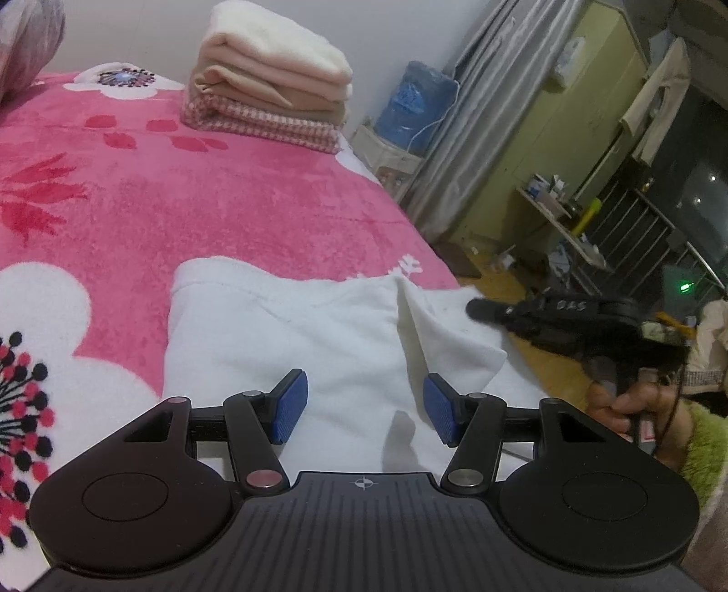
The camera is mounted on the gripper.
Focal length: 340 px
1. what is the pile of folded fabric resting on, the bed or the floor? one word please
bed
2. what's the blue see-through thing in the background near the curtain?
it looks like a large plastic water bottle.
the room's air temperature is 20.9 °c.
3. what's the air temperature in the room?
the air temperature in the room is 20.9 °c.
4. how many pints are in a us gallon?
8 pints
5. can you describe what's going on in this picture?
a white cloth is laid out on a bed with a pink floral cover, with a black gripper with blue pads in front of it and a hand holding a second gripper at the right. some folded fabric is stacked at the far end of the bed. behind it there's a grey curtain, a big blue bottle and a railing.
6. depth check: the pink blanket at x=228, y=219 vs the spot at x=311, y=101, which is farther
the spot at x=311, y=101
